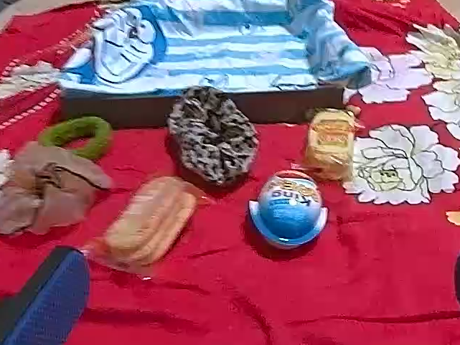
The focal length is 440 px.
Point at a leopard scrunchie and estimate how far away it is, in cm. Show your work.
Location: (213, 143)
Opposite edges: (180, 165), (241, 111)
Size in pixels = sqrt((241 - 180)**2 + (165 - 111)**2) = 81 px
Physical size ~ 7.0 cm
Depth = focal length * physical size / size in pixels = 440 * 7.0 / 81 = 38.0 cm
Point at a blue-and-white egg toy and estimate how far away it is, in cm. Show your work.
Location: (288, 209)
Opposite edges: (265, 241), (315, 181)
Size in pixels = sqrt((315 - 265)**2 + (241 - 181)**2) = 78 px
Physical size ~ 5.4 cm
Depth = focal length * physical size / size in pixels = 440 * 5.4 / 78 = 30.5 cm
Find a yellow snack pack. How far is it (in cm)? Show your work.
Location: (331, 145)
Opposite edges: (306, 142), (353, 148)
Size in pixels = sqrt((353 - 306)**2 + (148 - 142)**2) = 47 px
Physical size ~ 4.0 cm
Depth = focal length * physical size / size in pixels = 440 * 4.0 / 47 = 37.4 cm
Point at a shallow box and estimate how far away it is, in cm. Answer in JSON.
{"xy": [280, 107], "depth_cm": 43.9}
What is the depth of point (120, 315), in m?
0.243
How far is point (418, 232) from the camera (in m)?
0.302
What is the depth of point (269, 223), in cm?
28.6
